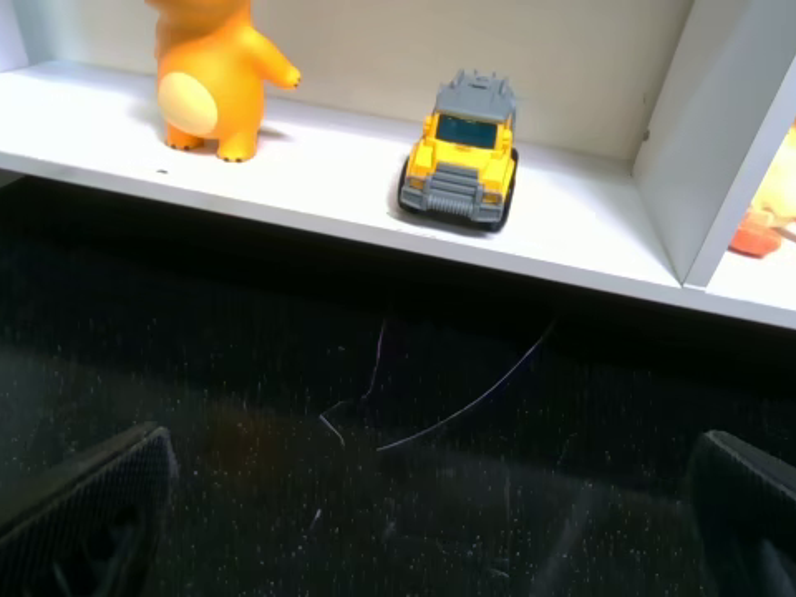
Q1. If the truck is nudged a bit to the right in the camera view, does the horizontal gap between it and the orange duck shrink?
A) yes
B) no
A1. B

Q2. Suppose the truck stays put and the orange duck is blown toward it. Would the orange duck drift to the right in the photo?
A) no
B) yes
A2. B

